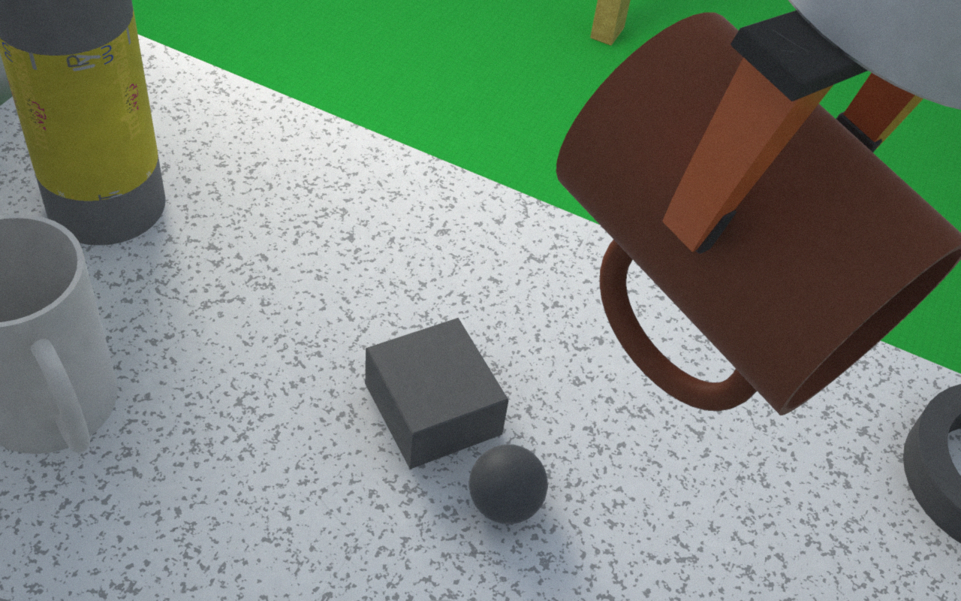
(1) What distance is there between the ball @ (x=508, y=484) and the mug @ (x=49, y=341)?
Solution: around 243 millimeters
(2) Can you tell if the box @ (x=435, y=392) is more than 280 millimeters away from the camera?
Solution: yep
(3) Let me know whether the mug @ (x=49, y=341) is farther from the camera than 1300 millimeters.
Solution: nope
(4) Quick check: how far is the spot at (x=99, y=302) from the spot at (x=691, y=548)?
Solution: around 383 millimeters
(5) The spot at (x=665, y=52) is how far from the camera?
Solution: around 344 millimeters
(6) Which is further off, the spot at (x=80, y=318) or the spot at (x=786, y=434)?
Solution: the spot at (x=786, y=434)
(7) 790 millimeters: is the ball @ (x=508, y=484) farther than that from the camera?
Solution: nope
